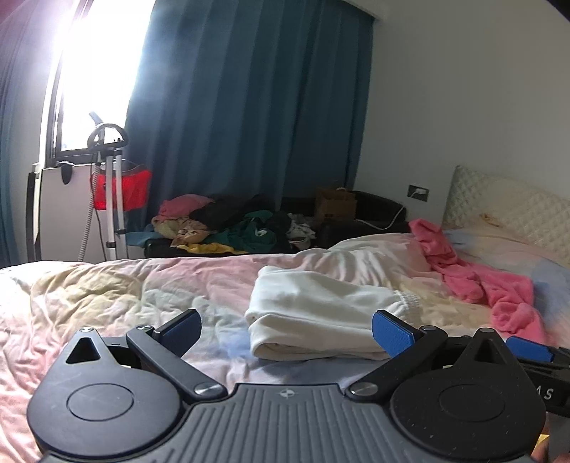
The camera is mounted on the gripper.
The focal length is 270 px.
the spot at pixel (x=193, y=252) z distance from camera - 1.28 m
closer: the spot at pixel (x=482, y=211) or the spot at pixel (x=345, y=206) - The spot at pixel (x=482, y=211)
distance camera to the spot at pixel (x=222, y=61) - 1.39 m
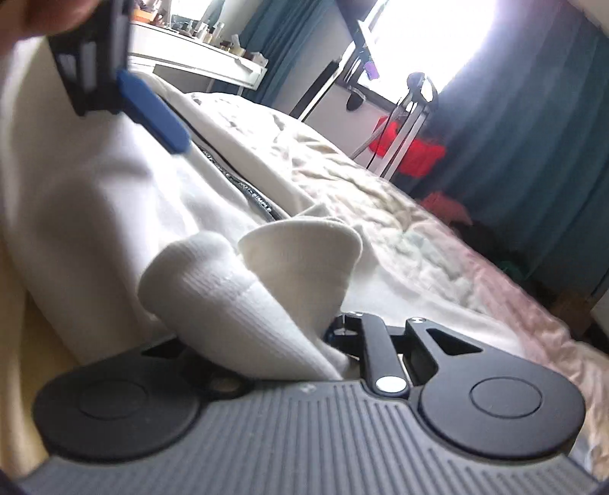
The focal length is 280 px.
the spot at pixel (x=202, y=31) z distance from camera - 1.25 m
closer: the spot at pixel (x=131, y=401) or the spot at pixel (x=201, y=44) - The spot at pixel (x=131, y=401)
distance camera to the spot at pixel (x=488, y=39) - 1.06 m
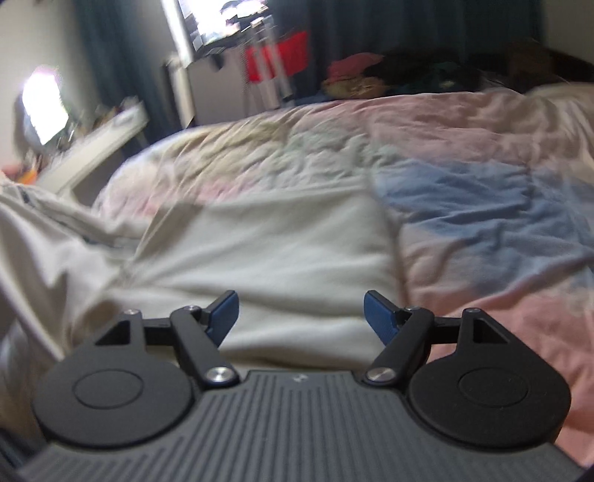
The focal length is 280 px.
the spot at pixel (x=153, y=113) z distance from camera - 1.58 m
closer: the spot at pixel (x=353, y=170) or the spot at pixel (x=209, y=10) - The spot at pixel (x=353, y=170)
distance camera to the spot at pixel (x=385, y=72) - 1.04 m
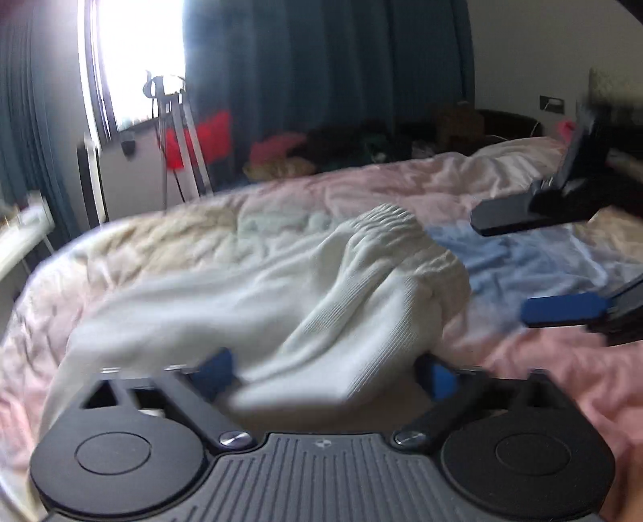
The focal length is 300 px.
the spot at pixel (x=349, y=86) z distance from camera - 1.37 m
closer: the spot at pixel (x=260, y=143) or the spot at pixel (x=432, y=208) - The spot at pixel (x=432, y=208)
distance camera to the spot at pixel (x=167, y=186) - 1.17 m
